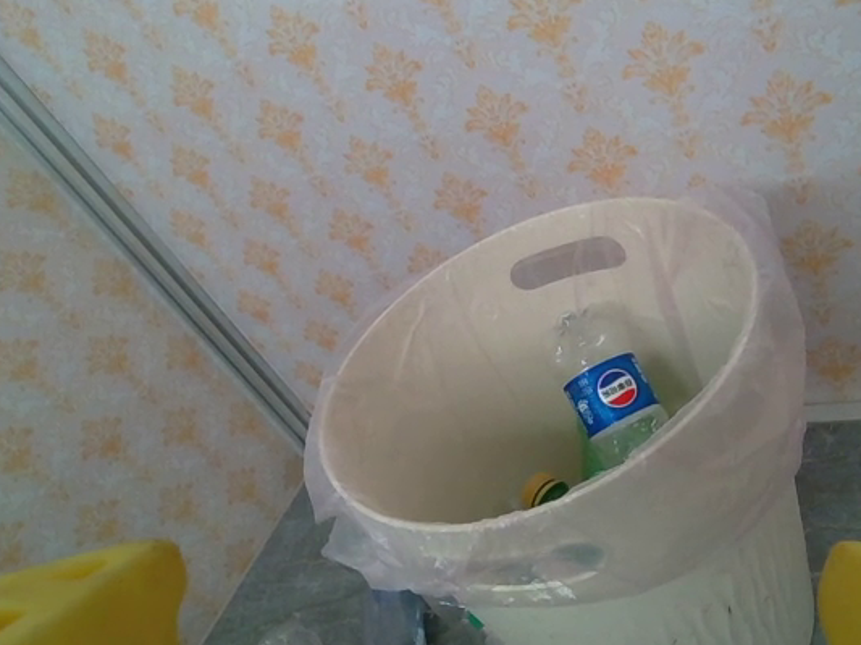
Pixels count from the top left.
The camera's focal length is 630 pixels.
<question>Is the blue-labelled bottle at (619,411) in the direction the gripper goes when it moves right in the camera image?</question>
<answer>yes</answer>
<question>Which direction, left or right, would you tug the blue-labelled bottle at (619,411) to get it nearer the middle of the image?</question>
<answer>left</answer>
